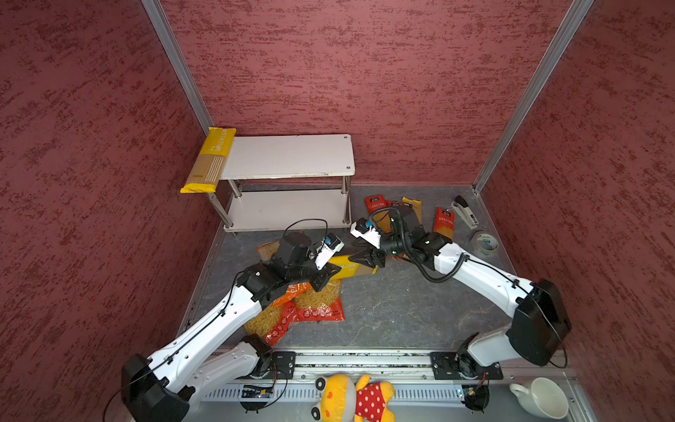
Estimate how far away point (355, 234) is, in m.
0.673
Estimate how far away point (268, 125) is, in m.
1.011
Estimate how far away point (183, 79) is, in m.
0.867
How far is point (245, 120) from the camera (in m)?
1.003
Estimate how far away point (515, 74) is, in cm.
86.8
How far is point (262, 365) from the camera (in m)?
0.654
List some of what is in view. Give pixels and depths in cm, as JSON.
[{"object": "white ceramic cup", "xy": [542, 394], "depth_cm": 70.7}, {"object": "white black stapler", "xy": [458, 204], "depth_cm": 111.7}, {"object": "grey tape roll", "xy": [484, 244], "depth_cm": 103.0}, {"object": "yellow plush toy", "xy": [343, 398], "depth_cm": 64.0}]
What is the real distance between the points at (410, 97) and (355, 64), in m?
0.229
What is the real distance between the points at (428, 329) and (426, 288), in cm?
13.8
